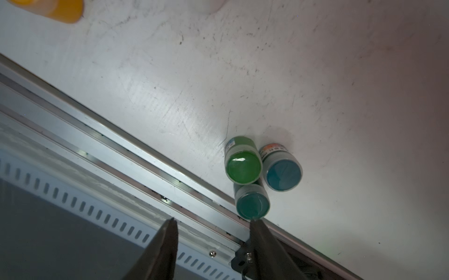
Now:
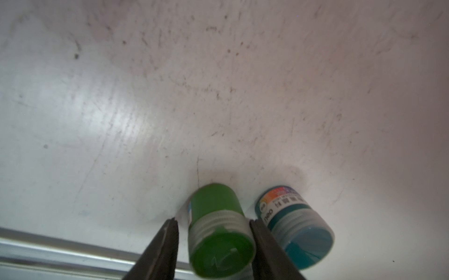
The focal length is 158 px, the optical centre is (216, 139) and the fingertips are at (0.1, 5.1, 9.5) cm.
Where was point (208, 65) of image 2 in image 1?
[245, 54]
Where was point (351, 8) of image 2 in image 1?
[339, 28]
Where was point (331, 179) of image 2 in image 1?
[320, 146]
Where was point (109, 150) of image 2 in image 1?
[183, 96]
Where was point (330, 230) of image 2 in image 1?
[300, 166]
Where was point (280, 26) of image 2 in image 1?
[290, 36]
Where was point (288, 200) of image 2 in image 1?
[278, 148]
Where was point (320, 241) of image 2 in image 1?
[290, 170]
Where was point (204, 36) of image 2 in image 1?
[245, 38]
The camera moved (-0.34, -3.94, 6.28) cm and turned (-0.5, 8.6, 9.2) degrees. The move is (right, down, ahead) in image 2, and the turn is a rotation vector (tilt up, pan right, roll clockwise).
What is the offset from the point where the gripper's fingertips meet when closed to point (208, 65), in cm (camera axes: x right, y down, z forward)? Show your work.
Same point in image 1: (245, 54)
Lens distortion: small, but non-square pixels can throw off triangulation
Depth by eye ≈ 8.0 cm
Right of the camera ≈ -0.4 cm
Down from the camera ≈ -3.5 cm
From the fingertips = (right, down, depth) - fingertips = (-0.4, -3.5, 8.0) - (0.1, 5.1, 9.5) = (-0.5, -8.6, -1.5) cm
Between the fingers? no
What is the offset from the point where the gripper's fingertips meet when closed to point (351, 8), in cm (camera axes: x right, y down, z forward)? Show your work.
Same point in image 1: (339, 28)
Lens distortion: small
Corrected for the turn = (339, 28) rotated by (0.5, -8.6, -9.2) degrees = (288, 21)
Parallax in x = 288 - 351 = -63 px
Pixels from centre = 288 - 216 = 72 px
Depth = (focal length · move right - pixels from centre · move ahead) / parallax = (158 · (-0.34) - 72 · 6.28) / (-63) = (-53.72 - 452.16) / (-63) = -505.88 / (-63) = 8.0 cm
Right of the camera ≈ 6.9 cm
Down from the camera ≈ -6.2 cm
From the fingertips = (right, down, depth) - fingertips = (6.9, -6.2, 8.0) - (0.1, 5.1, 9.5) = (6.8, -11.3, -1.5) cm
Between the fingers? no
